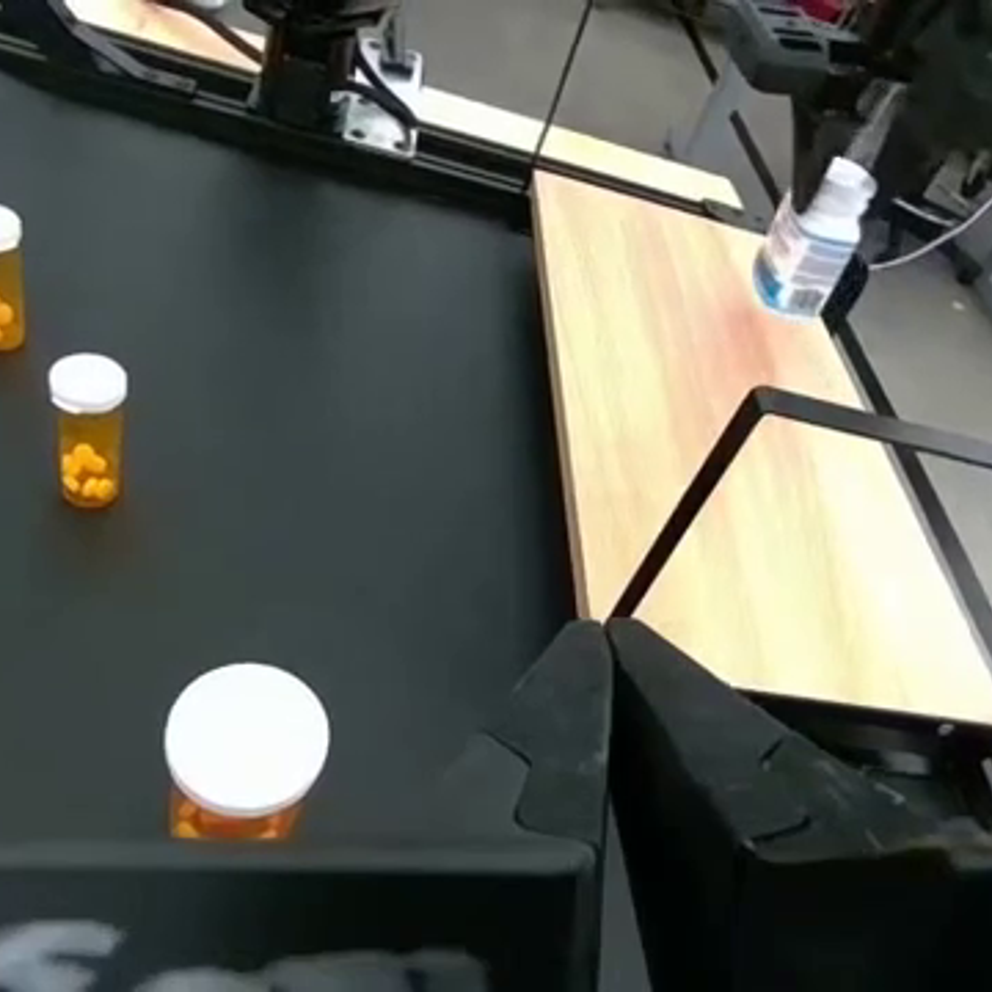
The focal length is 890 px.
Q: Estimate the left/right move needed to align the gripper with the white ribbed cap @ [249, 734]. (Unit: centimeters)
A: 8.5 centimeters left, roughly.
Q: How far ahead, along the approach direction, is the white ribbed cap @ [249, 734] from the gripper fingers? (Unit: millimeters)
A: 116 millimeters ahead.
